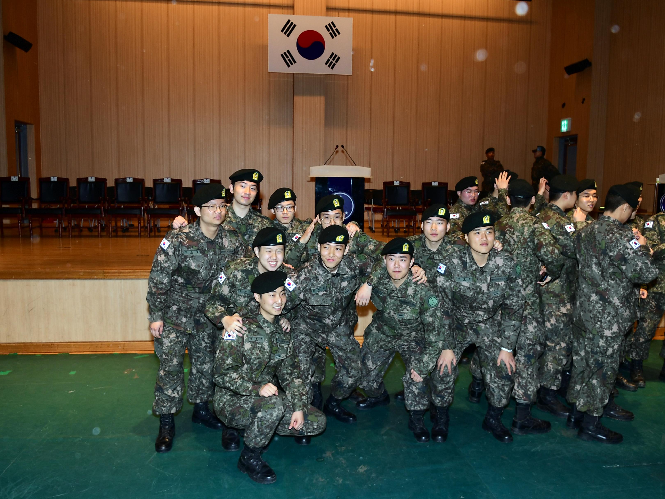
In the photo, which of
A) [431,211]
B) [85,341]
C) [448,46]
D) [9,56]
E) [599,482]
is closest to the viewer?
[599,482]

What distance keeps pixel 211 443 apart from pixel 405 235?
6.46 meters

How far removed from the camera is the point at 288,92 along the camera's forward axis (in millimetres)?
12575

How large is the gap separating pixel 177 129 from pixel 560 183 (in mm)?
10408

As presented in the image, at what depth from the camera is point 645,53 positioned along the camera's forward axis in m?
10.4

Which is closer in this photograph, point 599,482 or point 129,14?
point 599,482

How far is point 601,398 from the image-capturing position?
341 centimetres

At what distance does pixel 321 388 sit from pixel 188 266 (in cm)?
166

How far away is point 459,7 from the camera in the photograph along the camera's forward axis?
42.5 ft

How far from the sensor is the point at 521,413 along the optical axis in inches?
141

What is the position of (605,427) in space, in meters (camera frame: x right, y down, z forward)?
(1.81, 1.18, 3.44)

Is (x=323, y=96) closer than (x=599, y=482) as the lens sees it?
No

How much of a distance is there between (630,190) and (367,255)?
5.96 ft

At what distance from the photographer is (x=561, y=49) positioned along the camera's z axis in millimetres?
12869

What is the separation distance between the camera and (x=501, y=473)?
3.05 meters

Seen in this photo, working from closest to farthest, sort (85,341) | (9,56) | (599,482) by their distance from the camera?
(599,482)
(85,341)
(9,56)

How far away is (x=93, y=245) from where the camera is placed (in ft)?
24.9

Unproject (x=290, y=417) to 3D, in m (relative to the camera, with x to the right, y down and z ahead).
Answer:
(-0.26, 1.02, 3.15)

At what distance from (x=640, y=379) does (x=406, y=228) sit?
19.3 feet

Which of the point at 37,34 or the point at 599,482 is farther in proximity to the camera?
the point at 37,34

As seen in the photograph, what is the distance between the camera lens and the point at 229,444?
335 cm

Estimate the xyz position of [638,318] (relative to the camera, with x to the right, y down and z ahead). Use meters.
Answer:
(2.27, 0.52, 3.85)

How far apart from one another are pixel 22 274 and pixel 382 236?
570cm
